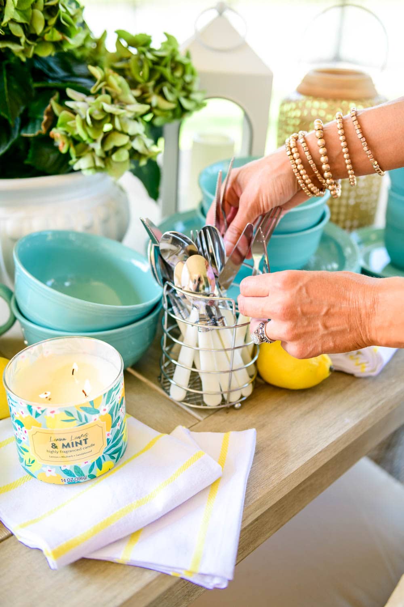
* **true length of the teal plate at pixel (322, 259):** 25.6 cm.
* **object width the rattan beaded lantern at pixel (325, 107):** 16.0 cm.
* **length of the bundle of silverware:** 23.8 cm.
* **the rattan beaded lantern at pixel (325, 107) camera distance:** 112.7 cm.
